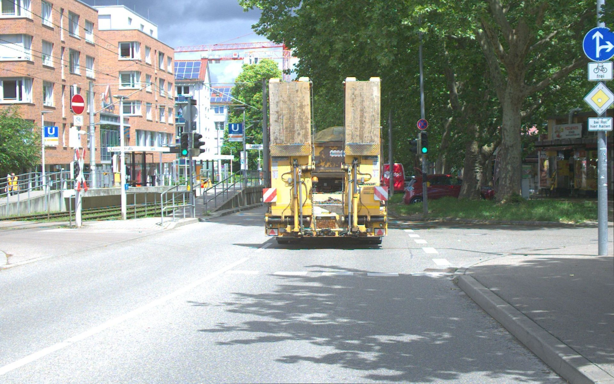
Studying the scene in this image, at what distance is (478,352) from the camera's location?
9680 millimetres

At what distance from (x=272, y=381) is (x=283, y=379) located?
93 mm

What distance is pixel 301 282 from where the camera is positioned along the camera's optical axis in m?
16.2

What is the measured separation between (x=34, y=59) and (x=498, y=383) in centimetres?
6710

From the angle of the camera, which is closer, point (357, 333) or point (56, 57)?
point (357, 333)

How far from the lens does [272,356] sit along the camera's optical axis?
30.6 ft

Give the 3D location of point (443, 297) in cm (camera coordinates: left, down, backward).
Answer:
(-178, 139, -1407)

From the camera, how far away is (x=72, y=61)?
261 feet

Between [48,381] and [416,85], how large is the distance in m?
42.9

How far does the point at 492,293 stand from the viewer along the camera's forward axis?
1318 cm

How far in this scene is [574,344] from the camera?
29.8ft

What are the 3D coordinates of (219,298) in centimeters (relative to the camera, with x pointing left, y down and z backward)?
(109, 139, -1393)

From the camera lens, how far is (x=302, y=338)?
1042 centimetres

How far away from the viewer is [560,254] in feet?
67.5

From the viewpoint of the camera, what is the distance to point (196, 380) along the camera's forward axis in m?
8.29

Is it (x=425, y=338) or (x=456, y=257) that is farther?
(x=456, y=257)

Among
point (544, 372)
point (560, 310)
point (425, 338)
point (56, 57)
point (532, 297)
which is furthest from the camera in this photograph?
point (56, 57)

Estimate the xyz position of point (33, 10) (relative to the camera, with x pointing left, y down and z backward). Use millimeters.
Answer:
(17754, -11565, -71755)

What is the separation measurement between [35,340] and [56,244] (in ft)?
46.6

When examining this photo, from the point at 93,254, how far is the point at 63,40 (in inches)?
2316

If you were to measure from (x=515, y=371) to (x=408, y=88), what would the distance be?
139ft

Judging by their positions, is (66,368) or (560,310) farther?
(560,310)

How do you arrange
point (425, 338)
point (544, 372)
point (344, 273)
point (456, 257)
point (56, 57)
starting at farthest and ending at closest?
point (56, 57), point (456, 257), point (344, 273), point (425, 338), point (544, 372)
